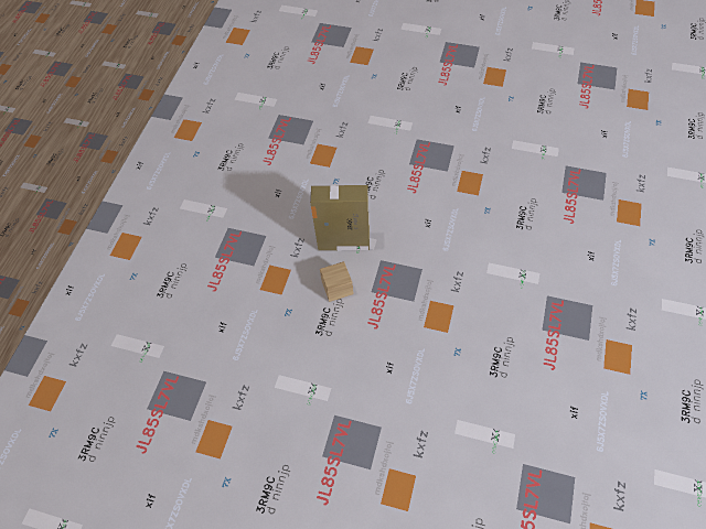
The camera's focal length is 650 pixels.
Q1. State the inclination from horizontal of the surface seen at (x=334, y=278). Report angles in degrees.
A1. About 0 deg.

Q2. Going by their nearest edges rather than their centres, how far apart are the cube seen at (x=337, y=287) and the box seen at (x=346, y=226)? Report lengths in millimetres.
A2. About 27 mm.

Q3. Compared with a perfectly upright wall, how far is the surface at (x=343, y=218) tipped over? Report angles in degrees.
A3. About 0 deg.

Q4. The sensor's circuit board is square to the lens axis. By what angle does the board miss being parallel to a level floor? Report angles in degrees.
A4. About 31 deg.

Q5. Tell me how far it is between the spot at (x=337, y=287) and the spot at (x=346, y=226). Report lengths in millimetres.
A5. About 60 mm.

